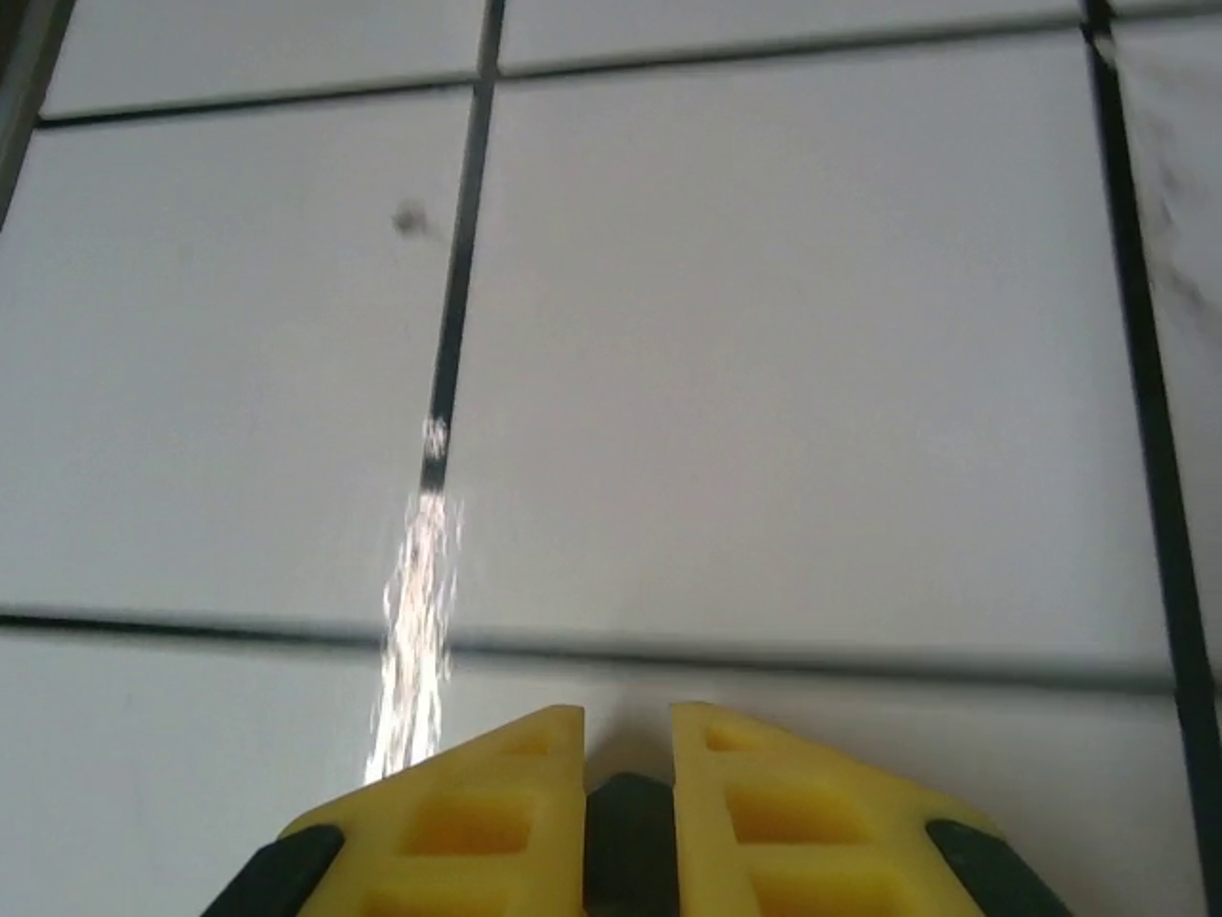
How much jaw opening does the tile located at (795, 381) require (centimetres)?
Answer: 9.6
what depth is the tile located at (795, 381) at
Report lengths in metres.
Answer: 0.109
